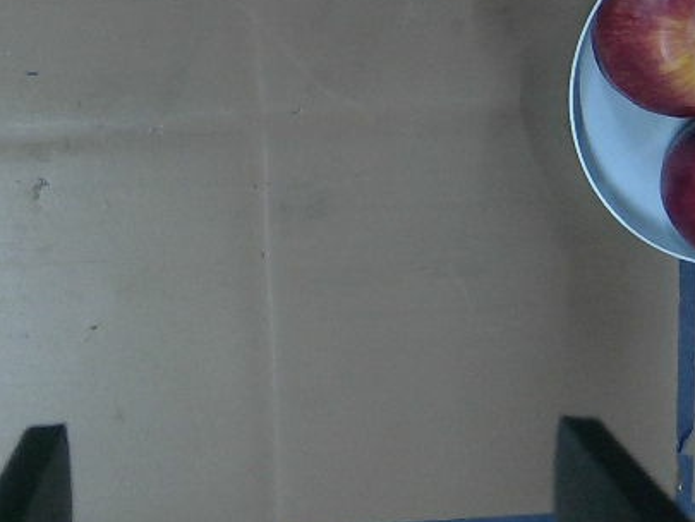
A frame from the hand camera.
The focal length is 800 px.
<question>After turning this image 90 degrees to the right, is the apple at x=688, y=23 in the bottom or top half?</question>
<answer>bottom</answer>
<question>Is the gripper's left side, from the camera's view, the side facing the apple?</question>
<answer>no</answer>
